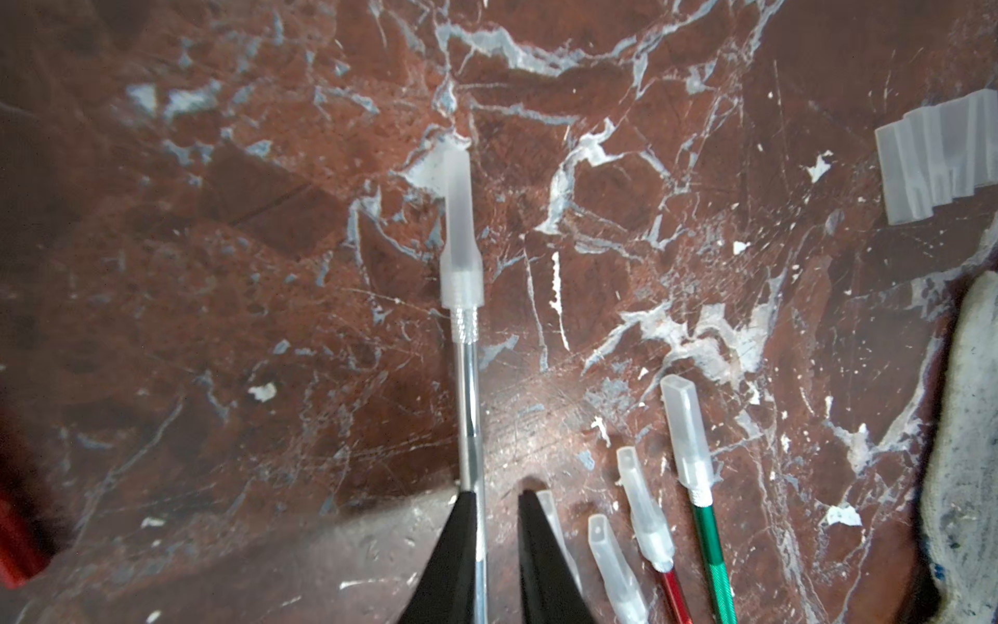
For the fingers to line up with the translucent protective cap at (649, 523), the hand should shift 5.5 cm right.
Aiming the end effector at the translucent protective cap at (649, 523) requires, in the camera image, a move down.
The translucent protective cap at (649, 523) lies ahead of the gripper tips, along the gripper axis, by 1.7 cm.
